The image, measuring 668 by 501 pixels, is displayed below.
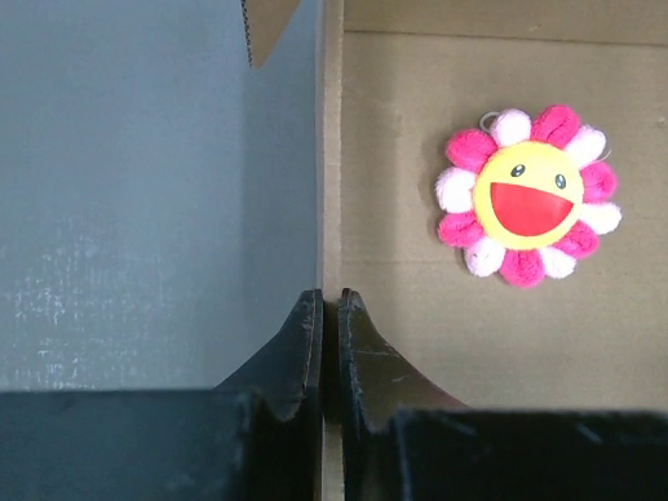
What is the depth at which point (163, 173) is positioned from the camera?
0.19 meters

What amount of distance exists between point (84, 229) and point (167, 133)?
0.155ft

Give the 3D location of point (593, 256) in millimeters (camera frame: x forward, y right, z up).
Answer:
(202, 104, -2)

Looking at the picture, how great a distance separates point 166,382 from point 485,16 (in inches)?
7.14

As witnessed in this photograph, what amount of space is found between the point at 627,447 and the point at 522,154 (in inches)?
6.47

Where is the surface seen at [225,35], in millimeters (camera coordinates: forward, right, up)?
(194, -42, 84)

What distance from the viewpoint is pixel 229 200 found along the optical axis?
0.19 meters

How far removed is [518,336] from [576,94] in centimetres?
10.0

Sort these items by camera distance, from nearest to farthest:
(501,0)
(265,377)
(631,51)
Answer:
(265,377) → (501,0) → (631,51)

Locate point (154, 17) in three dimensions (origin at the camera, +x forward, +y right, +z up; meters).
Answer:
(0.192, -0.070, 0.090)

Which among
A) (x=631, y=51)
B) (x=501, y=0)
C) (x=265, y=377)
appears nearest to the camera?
(x=265, y=377)

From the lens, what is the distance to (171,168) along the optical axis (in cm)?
19.0

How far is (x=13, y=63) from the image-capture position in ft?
0.61

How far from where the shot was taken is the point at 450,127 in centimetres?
19.7

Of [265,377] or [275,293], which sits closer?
[265,377]

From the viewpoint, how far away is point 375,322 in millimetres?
192

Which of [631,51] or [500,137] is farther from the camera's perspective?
[631,51]

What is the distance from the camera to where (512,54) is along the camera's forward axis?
201mm

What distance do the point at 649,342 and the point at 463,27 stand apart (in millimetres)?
146

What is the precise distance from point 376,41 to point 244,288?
0.11 meters

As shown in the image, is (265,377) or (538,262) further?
(538,262)

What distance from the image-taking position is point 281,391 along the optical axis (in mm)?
79

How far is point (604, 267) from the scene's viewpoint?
0.20 meters
